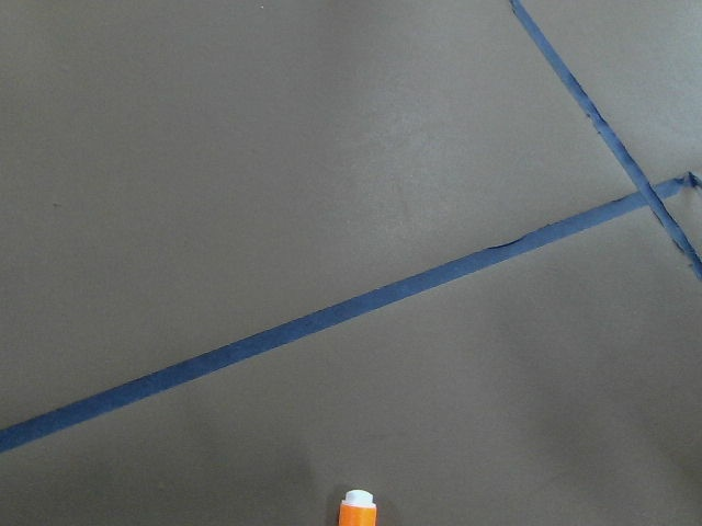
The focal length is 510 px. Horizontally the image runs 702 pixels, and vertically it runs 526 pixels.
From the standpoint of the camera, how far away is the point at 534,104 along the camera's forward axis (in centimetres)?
33.0

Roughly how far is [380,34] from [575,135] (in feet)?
0.47

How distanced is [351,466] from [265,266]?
110mm

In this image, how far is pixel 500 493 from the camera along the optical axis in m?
0.24

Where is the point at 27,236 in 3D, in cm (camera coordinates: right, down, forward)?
(-17.0, -1.6, 26.7)

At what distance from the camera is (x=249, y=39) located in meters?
0.33

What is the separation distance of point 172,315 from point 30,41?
20.4 cm

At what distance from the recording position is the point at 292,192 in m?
0.29

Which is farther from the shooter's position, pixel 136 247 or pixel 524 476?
pixel 136 247

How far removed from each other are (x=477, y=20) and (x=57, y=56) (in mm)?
274

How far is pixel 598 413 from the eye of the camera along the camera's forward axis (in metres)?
0.26

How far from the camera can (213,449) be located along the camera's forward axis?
23.7cm

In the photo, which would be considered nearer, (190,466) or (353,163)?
(190,466)

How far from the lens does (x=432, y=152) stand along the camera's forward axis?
1.014 ft

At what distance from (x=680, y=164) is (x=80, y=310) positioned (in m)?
0.36

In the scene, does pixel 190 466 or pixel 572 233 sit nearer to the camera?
pixel 190 466

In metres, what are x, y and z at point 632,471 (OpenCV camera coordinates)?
(0.138, 0.102, 0.250)

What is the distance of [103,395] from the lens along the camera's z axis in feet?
0.79

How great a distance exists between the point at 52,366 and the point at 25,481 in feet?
0.17

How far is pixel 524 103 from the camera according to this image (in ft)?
1.08

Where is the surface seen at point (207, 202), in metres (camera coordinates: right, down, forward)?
(-0.080, -0.035, 0.284)

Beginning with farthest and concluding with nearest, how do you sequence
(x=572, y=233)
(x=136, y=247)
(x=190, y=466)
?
(x=572, y=233) > (x=136, y=247) > (x=190, y=466)

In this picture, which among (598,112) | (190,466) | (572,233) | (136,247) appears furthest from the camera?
(598,112)
